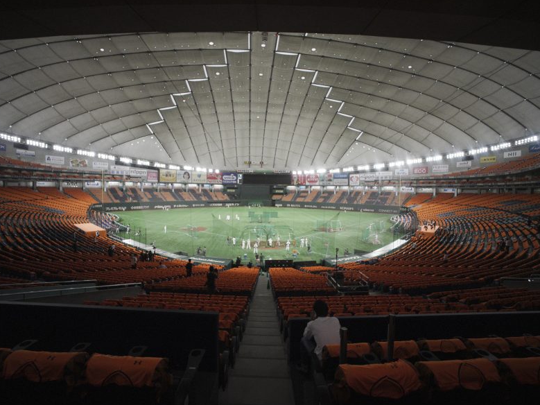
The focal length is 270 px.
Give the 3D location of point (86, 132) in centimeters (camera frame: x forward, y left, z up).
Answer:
(4490, 3118, 1197)

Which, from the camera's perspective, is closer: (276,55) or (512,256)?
(512,256)

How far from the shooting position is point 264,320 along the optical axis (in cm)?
785

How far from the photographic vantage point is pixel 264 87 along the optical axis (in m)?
39.4

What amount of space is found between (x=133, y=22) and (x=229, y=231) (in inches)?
1142

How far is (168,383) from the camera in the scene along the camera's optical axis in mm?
1975

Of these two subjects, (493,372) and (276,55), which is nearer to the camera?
(493,372)

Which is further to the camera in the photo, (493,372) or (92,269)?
(92,269)

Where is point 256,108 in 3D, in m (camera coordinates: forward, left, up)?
(46.75, 2.50, 16.53)

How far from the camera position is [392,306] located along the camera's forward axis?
6.04 m

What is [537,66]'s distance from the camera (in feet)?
82.8

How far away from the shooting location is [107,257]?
16136 mm

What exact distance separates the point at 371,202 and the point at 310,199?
1764cm

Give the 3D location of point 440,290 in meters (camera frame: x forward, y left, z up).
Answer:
(9.83, -6.11, -3.16)

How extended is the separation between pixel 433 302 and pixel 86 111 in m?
47.4

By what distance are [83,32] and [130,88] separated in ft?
119

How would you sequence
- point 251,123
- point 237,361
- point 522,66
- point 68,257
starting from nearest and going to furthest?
point 237,361 < point 68,257 < point 522,66 < point 251,123

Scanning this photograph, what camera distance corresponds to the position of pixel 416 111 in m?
40.1

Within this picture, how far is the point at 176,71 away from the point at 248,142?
28.4 metres

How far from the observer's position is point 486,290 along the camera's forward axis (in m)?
8.11

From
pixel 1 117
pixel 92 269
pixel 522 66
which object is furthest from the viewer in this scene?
pixel 1 117

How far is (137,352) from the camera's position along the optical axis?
2.85 m

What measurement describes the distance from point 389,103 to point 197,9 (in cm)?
4140
